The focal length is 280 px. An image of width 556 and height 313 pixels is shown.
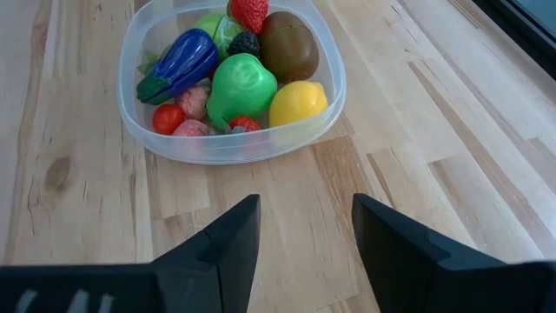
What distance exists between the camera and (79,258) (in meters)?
0.19

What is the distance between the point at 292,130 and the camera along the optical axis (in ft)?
0.67

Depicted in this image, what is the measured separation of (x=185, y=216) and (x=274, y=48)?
0.484ft

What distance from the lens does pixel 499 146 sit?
0.25m

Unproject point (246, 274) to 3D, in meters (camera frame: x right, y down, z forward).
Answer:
(-0.011, 0.034, 0.082)

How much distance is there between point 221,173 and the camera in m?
0.22

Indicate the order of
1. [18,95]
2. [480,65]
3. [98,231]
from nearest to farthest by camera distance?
[98,231], [18,95], [480,65]

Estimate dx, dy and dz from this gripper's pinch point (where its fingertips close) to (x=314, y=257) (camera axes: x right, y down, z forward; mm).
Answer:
(11, 50, 85)

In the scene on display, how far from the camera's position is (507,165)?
23.6cm

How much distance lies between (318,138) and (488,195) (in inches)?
5.60

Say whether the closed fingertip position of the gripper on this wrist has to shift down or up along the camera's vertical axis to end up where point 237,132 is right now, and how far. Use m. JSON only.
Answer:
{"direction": "up", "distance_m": 0.037}

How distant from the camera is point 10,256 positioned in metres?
0.19

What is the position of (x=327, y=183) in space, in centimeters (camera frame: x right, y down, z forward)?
(3.4, 2.0, 22.2)

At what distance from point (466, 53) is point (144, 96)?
32.3 cm

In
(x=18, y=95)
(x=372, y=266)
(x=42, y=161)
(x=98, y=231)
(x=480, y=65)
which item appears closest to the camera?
(x=372, y=266)

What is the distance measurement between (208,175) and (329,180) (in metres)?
0.10

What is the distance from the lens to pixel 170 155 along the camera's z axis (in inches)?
8.04

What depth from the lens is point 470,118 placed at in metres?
0.26

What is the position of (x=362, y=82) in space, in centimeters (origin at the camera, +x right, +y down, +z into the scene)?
(7.8, -7.4, 27.6)

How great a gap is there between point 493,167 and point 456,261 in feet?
0.74

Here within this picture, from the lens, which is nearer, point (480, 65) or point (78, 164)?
point (78, 164)

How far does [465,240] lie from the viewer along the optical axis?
0.669 ft

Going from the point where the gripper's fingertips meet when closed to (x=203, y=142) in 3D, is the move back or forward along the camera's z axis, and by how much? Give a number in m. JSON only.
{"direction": "forward", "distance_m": 0.089}

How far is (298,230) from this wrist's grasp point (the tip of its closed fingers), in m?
0.10

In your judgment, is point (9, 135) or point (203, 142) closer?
point (203, 142)

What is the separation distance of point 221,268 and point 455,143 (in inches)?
9.84

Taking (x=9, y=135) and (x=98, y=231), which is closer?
(x=98, y=231)
